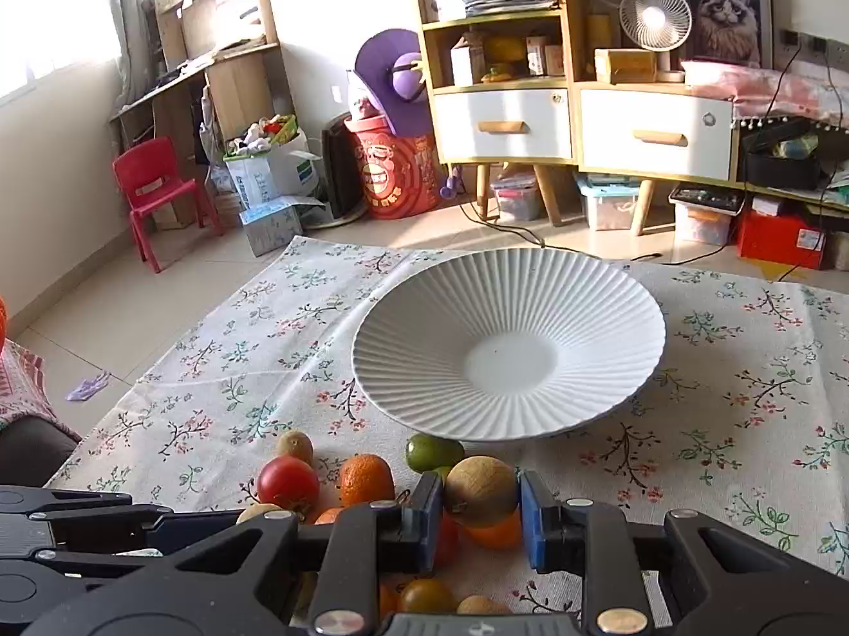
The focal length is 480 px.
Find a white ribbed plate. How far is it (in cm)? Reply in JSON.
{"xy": [513, 342], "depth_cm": 35.0}
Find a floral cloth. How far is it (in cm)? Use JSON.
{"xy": [824, 423], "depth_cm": 24.8}
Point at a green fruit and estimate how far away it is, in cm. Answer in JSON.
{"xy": [427, 452], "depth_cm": 26.4}
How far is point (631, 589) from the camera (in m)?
0.063
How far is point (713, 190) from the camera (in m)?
0.996
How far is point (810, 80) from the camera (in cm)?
74.8
